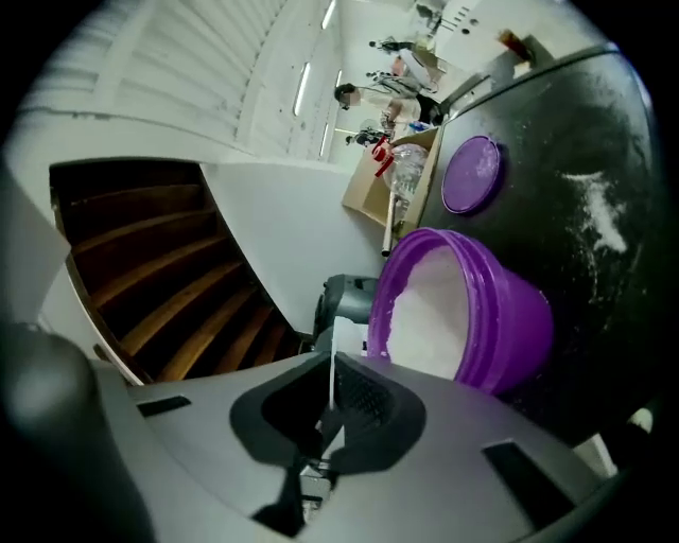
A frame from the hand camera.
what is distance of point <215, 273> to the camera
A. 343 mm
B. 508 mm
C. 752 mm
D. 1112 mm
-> D
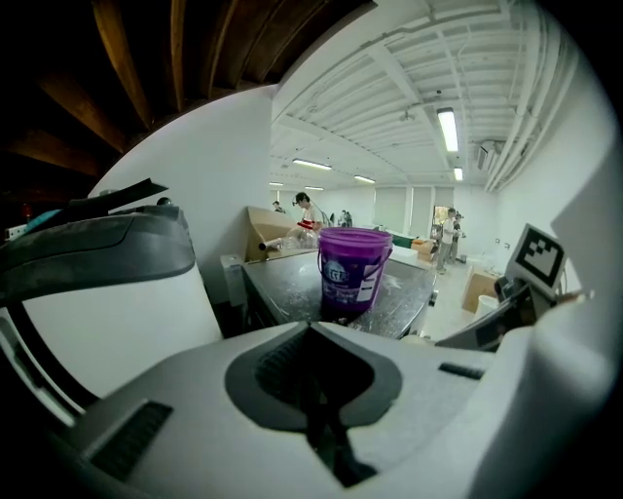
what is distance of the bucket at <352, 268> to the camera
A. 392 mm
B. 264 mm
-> B
